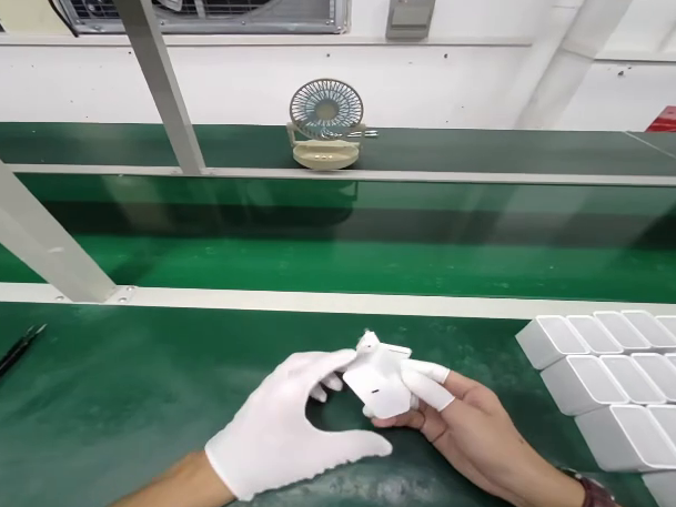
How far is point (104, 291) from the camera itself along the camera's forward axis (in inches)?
17.74

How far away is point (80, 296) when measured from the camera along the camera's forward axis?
431mm

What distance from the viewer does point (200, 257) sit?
0.532 meters

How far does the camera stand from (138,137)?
112.7cm

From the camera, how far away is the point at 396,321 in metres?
0.436

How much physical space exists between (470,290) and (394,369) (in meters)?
0.249

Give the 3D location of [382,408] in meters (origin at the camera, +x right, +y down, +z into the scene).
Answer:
(0.036, 0.166, 0.281)

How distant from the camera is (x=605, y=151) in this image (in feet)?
4.104

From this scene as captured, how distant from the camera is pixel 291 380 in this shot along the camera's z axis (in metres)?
0.277

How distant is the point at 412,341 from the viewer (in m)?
0.414

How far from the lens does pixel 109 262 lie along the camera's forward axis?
1.698ft

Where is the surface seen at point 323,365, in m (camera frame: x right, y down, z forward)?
(-0.013, 0.125, 0.290)

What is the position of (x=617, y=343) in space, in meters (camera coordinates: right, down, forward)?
(0.285, 0.122, 0.370)

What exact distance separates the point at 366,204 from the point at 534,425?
72.0cm
